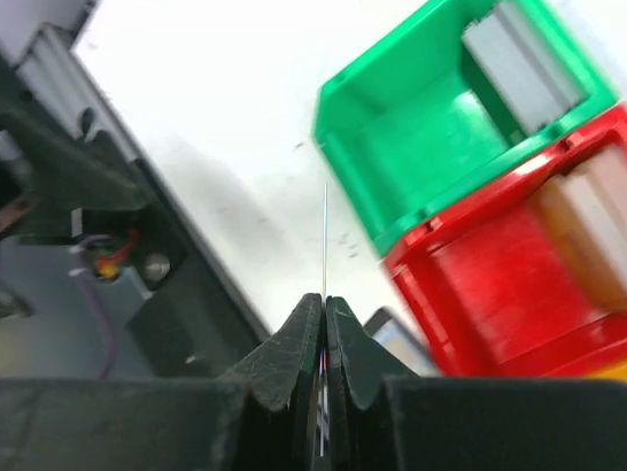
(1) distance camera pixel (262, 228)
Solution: 43.9 centimetres
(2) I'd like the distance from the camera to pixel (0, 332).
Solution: 64.9 centimetres
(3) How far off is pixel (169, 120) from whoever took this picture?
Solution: 50.1 centimetres
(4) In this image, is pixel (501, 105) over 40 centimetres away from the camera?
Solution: No
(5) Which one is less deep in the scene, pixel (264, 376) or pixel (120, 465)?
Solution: Pixel (120, 465)
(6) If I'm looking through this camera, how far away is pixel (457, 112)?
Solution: 35.0 centimetres
